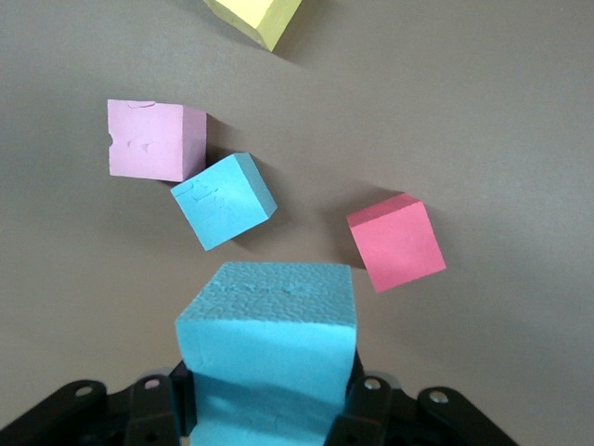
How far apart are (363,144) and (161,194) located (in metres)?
0.202

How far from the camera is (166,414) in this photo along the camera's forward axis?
9.2cm

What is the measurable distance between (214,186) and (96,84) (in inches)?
6.64

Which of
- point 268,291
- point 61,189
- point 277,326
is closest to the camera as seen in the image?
point 277,326

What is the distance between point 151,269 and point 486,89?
36.1 cm

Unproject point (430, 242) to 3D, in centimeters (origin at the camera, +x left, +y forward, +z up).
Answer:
(-10.2, 28.1, -1.3)

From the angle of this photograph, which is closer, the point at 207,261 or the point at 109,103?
the point at 109,103

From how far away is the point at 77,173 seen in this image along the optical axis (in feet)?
1.172

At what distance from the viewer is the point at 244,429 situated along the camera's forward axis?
0.412ft

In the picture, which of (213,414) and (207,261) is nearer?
(213,414)

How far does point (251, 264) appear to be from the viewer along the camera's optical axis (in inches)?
6.36

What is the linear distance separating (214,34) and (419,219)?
24.0 cm

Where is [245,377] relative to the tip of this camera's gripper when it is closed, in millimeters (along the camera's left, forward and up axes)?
(8, -45, 12)

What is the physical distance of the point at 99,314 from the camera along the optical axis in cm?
38.9

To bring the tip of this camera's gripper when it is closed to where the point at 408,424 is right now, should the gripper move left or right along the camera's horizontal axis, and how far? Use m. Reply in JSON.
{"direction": "right", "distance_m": 0.042}

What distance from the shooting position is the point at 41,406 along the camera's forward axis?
10.0 centimetres

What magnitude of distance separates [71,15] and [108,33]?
36 millimetres

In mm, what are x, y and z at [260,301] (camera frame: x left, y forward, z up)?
(14, 125, -26)

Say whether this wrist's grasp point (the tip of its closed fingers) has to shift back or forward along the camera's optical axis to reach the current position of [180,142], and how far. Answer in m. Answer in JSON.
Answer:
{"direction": "forward", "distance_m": 0.118}

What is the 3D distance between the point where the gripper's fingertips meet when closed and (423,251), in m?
0.166

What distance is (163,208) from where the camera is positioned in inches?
14.07

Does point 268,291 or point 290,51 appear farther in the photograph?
point 290,51

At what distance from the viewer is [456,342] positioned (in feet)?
1.182

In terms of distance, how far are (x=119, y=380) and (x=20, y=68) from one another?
337mm

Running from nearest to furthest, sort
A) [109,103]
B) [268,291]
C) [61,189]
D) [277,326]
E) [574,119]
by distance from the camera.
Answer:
[277,326] → [268,291] → [109,103] → [574,119] → [61,189]

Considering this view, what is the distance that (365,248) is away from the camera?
287 millimetres

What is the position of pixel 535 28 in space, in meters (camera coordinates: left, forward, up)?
(-0.195, 0.296, 0.165)
